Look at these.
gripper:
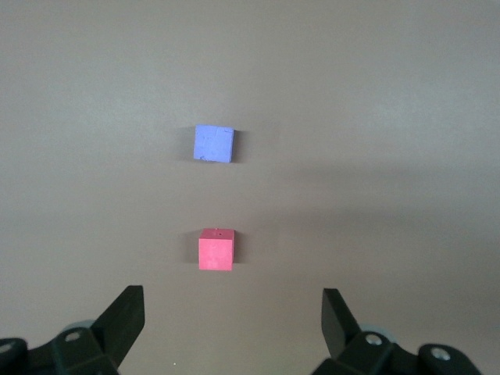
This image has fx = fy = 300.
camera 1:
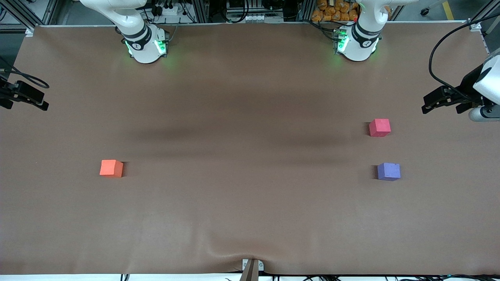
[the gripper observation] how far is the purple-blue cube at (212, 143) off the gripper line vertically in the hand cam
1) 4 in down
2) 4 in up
2
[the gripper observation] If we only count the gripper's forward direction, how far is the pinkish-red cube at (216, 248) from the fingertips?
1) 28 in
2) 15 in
2
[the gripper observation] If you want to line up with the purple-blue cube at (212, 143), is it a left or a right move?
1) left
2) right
1
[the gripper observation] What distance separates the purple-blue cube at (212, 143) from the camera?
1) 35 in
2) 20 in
2
